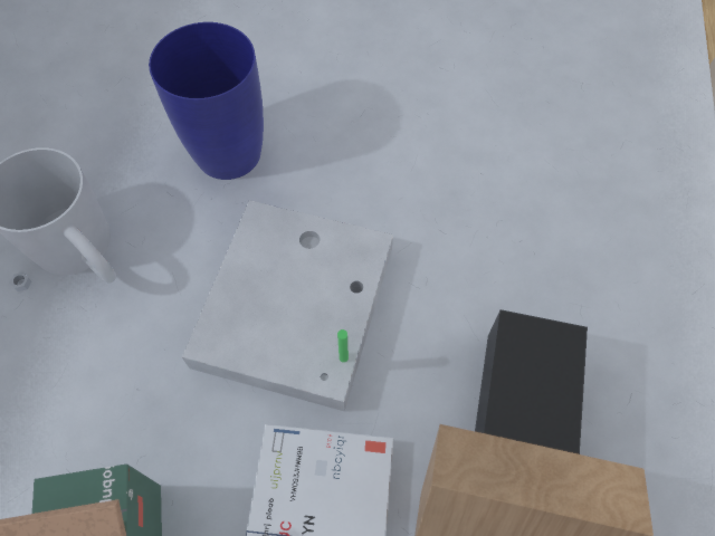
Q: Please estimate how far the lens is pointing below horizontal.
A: 62 deg
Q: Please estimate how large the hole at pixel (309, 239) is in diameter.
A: 1.6 cm
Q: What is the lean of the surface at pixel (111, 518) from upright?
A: 52 deg
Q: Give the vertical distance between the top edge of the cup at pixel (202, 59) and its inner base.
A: 11.1 cm
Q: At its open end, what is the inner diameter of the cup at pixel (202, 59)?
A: 7.7 cm
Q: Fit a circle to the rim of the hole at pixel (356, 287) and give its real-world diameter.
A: 1.1 cm
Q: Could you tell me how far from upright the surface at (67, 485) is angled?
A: 90 deg
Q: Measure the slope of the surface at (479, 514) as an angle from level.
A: 69 deg
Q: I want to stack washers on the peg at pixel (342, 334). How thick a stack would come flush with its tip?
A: 4.6 cm
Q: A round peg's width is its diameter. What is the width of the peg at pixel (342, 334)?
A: 0.7 cm
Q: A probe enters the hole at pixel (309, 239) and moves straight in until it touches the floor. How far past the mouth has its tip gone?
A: 0.9 cm
